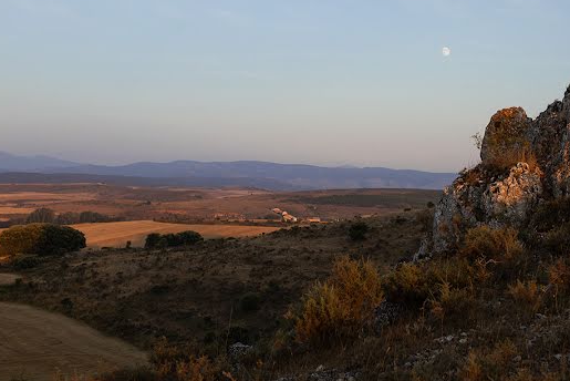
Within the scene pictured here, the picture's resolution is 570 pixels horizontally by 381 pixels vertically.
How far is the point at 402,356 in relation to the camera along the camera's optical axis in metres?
7.20

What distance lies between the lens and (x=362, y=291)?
920cm

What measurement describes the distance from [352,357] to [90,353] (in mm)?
17980

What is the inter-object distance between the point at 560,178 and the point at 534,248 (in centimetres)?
297

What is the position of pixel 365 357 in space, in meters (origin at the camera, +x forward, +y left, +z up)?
(7.55, -1.21, -2.42)

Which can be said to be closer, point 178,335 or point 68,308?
point 178,335

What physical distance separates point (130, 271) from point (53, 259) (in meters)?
15.5

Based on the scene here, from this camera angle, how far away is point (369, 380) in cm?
677

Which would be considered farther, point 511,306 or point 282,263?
point 282,263

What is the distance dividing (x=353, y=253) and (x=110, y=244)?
44155 millimetres

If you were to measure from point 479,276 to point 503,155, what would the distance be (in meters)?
5.81

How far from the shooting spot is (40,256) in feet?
170

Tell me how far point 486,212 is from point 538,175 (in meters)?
1.74

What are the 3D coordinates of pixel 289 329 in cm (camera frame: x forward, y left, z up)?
(1157, -15, -304)

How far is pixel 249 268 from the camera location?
108 ft

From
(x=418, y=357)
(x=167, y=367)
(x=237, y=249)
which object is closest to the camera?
(x=418, y=357)

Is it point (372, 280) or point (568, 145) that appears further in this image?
point (568, 145)

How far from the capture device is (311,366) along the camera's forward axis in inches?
316

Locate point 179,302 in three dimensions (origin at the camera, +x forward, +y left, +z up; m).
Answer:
(29.08, 5.54, -6.01)

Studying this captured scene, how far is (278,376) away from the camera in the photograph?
7.91 metres

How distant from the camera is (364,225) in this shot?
37.7 m

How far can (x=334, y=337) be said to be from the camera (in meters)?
8.75

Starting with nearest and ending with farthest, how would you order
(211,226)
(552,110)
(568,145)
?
(568,145) → (552,110) → (211,226)
